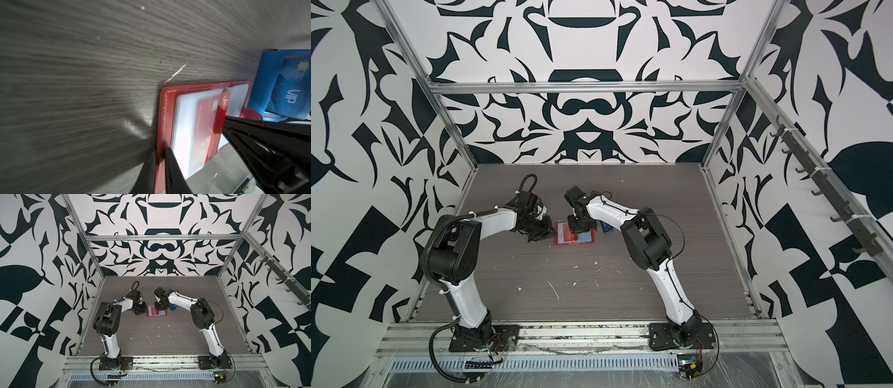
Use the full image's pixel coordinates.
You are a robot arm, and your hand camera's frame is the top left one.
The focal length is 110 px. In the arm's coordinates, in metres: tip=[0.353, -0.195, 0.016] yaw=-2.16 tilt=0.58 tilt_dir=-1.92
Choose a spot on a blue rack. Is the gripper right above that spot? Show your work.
Blue rack: at (262, 80)
Where the gripper would land: (156, 156)
Error right in the picture ≈ 0.190 m
Error up in the picture ≈ 0.041 m
Picture right, in the arm's axes = (cos(yaw), sin(yaw)) = (cos(-2.16), sin(-2.16)) = (-0.556, -0.831)
Picture up, in the arm's axes = (-sin(yaw), cos(yaw)) = (0.831, -0.556)
Move = error right · picture right + error up · picture up = 0.190 · (-0.556, -0.831) + 0.041 · (0.831, -0.556) = (-0.072, -0.181) m
Goal = tip + move = (0.353, -0.195) + (-0.072, -0.181) = (0.281, -0.376) m
Length of the move = √((-0.072)² + (-0.181)²) = 0.195 m
Lined up (within 0.02 m)? 0.195 ≥ 0.02, so no
